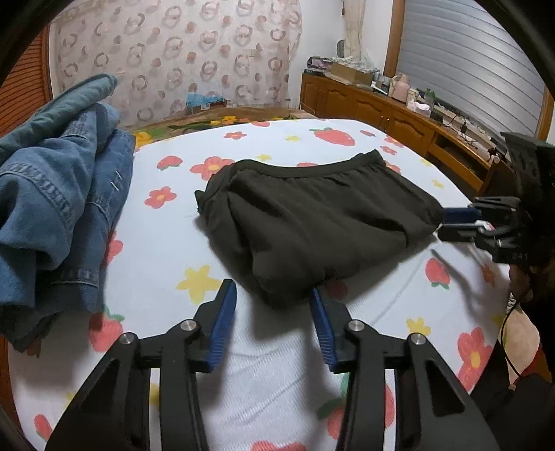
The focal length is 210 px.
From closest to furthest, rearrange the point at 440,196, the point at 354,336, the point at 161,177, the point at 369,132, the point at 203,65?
the point at 354,336 → the point at 161,177 → the point at 440,196 → the point at 369,132 → the point at 203,65

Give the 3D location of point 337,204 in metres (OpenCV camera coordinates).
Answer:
(0.050, -0.023, 0.158)

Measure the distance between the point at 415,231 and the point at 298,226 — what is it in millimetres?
114

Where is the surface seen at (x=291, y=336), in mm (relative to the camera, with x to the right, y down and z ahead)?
(11, 63, 121)

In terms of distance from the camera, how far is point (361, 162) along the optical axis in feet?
0.689

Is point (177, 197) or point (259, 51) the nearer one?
point (177, 197)

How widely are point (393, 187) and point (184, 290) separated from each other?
210mm

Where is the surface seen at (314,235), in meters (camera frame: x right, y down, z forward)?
(0.025, 0.001, 0.125)

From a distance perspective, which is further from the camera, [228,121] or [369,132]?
[228,121]

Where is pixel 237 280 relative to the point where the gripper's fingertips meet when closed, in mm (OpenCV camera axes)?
(-24, -2, 14)

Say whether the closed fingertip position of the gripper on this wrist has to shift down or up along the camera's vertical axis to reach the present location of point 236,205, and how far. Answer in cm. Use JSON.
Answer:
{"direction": "up", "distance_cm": 5.4}

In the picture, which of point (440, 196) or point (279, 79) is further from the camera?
point (279, 79)

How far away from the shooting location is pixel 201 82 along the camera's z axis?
1.470 m

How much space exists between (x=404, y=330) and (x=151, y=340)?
156 mm

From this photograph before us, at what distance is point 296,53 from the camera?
5.049ft

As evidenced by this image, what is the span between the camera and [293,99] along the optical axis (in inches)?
74.67

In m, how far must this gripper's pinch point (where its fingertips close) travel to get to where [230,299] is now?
0.033

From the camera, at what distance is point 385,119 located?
1191 mm

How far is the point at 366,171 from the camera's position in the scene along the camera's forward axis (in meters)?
0.201

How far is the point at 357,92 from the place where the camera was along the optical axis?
4.265ft

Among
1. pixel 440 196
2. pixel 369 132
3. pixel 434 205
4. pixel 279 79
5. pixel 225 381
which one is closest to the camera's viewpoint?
pixel 225 381

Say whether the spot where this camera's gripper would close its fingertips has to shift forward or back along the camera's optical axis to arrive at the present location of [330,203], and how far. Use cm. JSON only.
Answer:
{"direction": "forward", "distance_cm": 2.7}

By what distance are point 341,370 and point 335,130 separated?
405 mm

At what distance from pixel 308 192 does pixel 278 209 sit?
1.64 inches

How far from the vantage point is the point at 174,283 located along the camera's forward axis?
0.453 feet

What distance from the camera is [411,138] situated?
1.065 m

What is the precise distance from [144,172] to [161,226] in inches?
4.37
